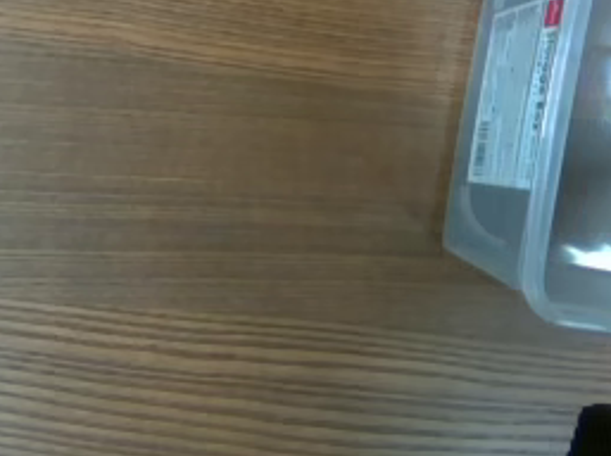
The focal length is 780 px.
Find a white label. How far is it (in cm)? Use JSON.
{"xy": [526, 24], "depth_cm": 34.1}
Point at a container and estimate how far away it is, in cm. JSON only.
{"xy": [605, 214], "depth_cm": 40.8}
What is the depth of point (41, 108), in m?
0.357
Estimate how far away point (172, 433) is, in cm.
38.0
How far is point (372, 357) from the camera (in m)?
0.393
